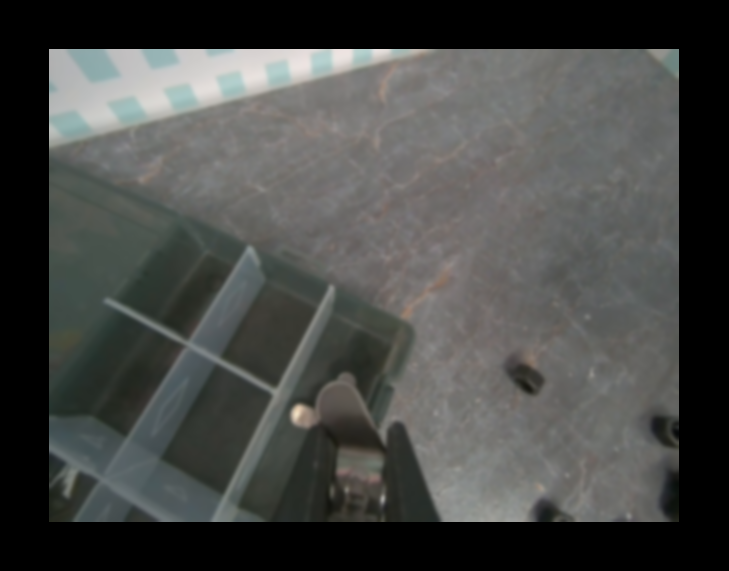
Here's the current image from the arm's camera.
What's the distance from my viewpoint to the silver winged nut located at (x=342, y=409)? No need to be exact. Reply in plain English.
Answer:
Seen from the camera, the silver winged nut located at (x=342, y=409) lies at a depth of 9 centimeters.
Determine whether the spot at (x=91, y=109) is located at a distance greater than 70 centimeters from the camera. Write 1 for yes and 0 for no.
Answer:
0
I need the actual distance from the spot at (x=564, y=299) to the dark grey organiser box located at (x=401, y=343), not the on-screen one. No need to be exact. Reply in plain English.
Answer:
Measured in 3D, the distance from the spot at (x=564, y=299) to the dark grey organiser box located at (x=401, y=343) is 18 centimeters.
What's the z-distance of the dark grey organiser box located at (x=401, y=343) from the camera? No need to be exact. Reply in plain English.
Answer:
From where the picture was taken, the dark grey organiser box located at (x=401, y=343) is about 20 centimeters away.
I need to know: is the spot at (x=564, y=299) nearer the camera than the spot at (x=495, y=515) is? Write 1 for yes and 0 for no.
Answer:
0
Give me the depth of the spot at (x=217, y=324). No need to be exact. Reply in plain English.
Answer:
Measured from the camera, the spot at (x=217, y=324) is 20 centimeters away.
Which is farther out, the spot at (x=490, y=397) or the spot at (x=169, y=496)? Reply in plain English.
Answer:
Of the spot at (x=490, y=397) and the spot at (x=169, y=496), the camera is farther from the spot at (x=490, y=397).
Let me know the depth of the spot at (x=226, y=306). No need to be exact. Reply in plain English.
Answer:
Seen from the camera, the spot at (x=226, y=306) lies at a depth of 20 centimeters.
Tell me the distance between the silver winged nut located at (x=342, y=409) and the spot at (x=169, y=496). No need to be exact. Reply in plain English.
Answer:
The distance from the silver winged nut located at (x=342, y=409) to the spot at (x=169, y=496) is 15 centimeters.
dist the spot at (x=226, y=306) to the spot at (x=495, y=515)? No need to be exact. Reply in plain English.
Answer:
Taking depth into account, the spot at (x=226, y=306) and the spot at (x=495, y=515) are 24 centimeters apart.
